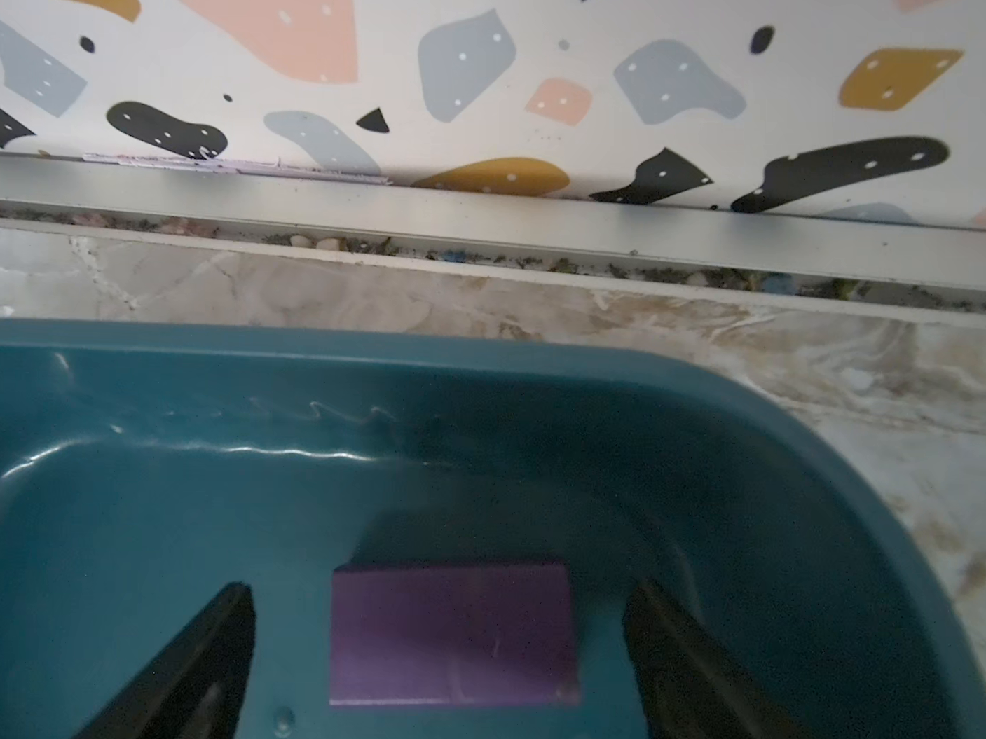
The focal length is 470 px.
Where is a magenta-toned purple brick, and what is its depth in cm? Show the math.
Pixel: (440, 633)
Edge pixels: (331, 639), (574, 633)
Span in the image = sqrt((574 - 331)^2 + (639 - 633)^2) = 243 px
Physical span: about 6.1 cm
Depth = focal length * physical span / span in the image = 470 * 6.1 / 243 = 11.8 cm
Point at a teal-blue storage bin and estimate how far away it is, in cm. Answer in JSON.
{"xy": [33, 478], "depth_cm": 14.9}
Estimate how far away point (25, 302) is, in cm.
17.7
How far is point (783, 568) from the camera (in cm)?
9.2
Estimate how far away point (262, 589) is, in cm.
13.7
